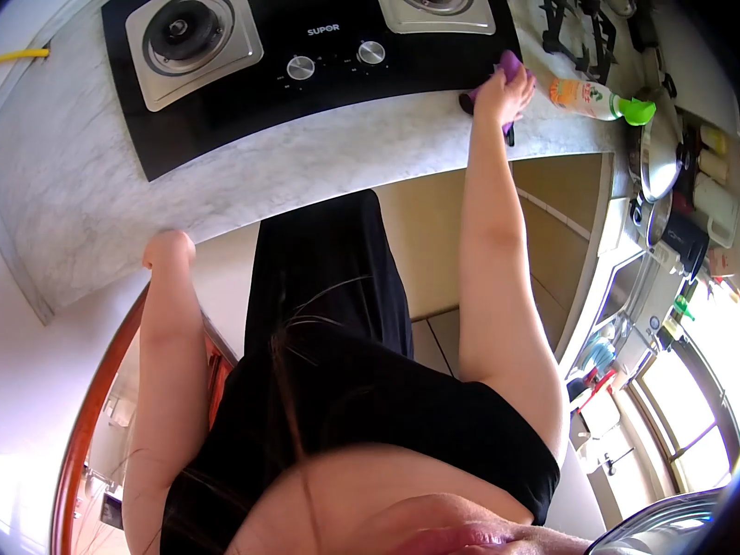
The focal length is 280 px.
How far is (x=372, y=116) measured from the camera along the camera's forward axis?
1.315 ft

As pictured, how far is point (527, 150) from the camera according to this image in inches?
18.86

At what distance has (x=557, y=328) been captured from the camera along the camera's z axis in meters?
1.175

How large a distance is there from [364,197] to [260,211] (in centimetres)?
46.1

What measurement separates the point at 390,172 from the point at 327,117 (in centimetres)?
14.3

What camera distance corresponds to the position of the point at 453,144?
0.448 metres

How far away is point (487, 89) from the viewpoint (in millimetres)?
353

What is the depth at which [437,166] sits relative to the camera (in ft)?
1.543

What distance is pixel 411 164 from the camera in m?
0.461

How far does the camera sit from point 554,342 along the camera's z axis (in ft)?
3.990

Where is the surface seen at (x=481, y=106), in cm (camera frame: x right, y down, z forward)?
(18.3, -26.7, 36.3)

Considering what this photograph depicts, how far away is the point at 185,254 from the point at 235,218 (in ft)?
0.359

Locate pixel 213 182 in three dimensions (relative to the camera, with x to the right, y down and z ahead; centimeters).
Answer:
(-25.6, -16.1, 40.0)

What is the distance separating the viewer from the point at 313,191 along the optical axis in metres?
0.453

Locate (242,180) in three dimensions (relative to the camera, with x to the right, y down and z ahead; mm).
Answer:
(-206, -163, 411)

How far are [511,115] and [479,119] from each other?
91mm

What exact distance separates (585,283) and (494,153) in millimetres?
841
